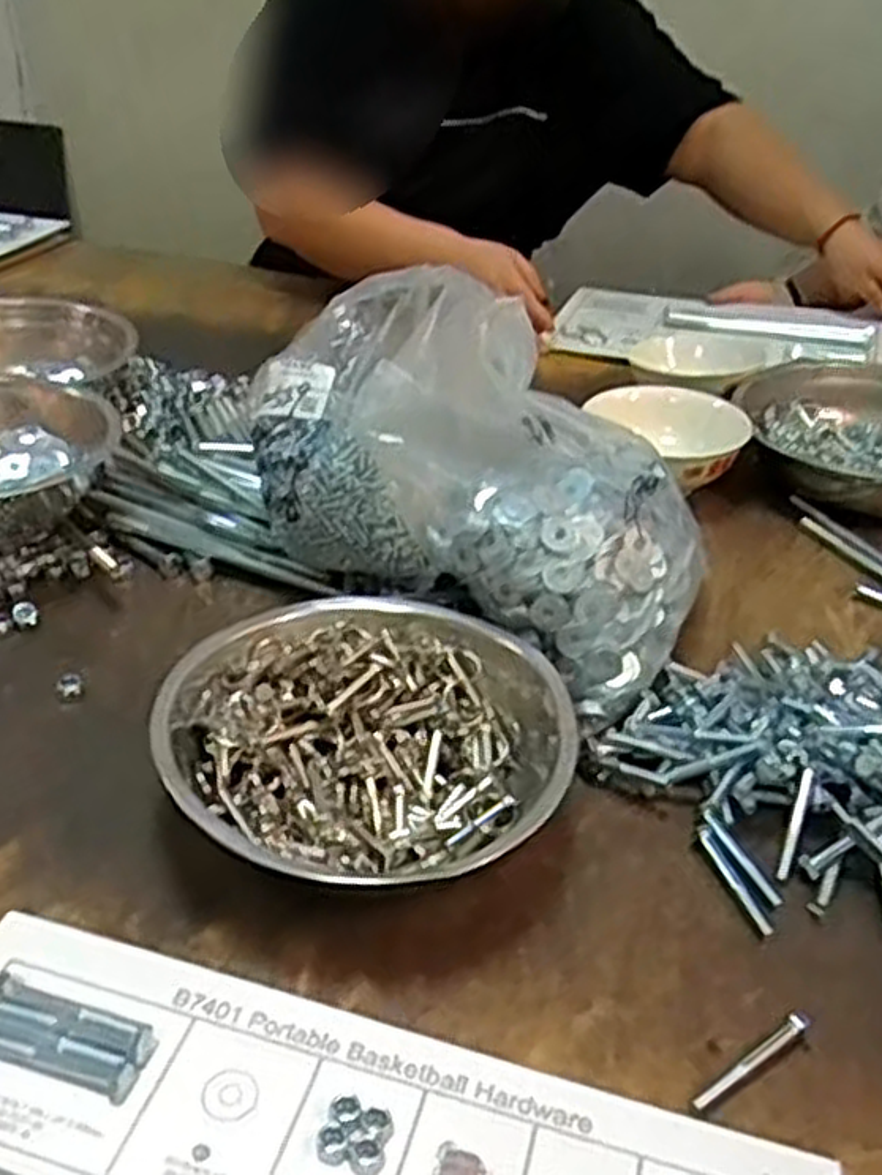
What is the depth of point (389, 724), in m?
0.56
